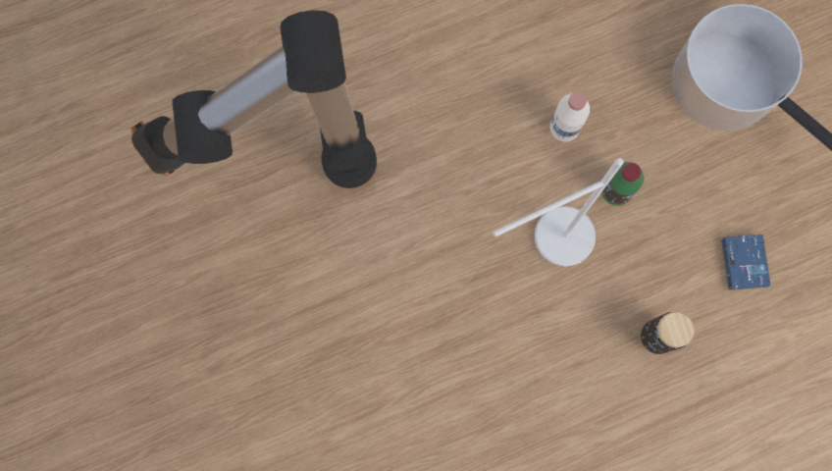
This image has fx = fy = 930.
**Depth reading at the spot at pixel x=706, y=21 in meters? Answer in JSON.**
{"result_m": 1.67}

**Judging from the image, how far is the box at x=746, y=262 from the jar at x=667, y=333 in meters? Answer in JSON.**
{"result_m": 0.24}

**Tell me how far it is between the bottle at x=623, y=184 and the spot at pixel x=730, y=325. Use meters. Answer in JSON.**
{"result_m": 0.32}

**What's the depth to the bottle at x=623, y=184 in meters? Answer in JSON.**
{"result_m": 1.59}

